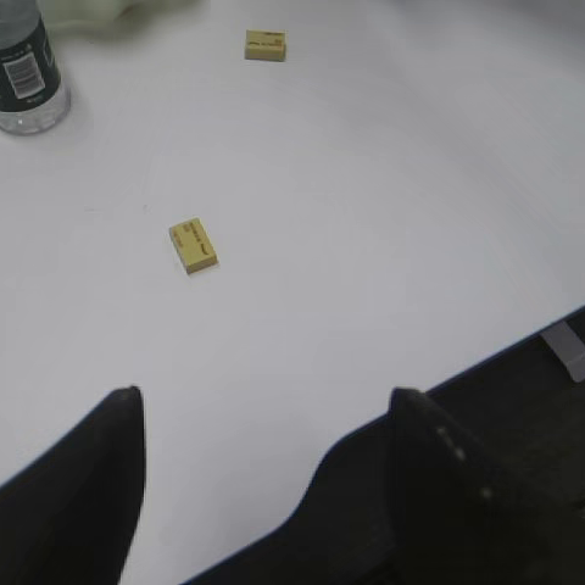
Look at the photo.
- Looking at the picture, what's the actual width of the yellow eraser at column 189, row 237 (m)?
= 0.020
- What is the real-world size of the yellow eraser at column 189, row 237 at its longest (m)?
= 0.033
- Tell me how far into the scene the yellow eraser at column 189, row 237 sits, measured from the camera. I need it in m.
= 0.385
